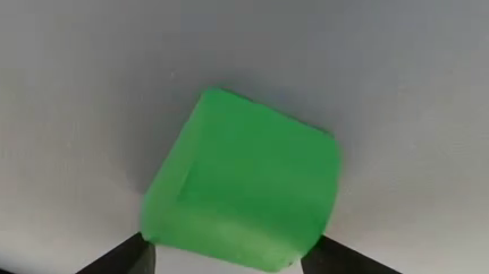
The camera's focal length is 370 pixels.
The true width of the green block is 1.5 in.
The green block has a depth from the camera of 2.9 in.
